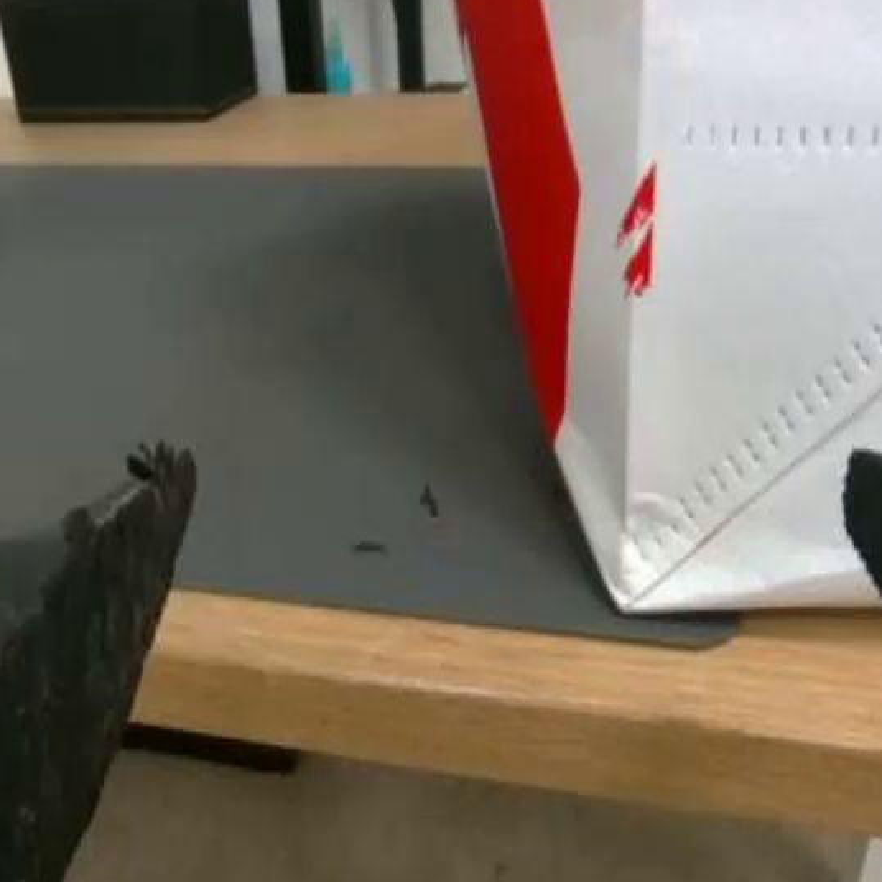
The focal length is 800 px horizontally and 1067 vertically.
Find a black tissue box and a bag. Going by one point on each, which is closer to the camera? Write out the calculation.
Black tissue box: at (132, 45), depth ≈ 73.4 cm
Bag: at (863, 163), depth ≈ 18.1 cm
Compare the depths: 18.1 < 73.4
Closer to the camera: bag
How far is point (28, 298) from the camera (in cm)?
43.4
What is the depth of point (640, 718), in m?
0.20
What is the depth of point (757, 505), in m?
0.21
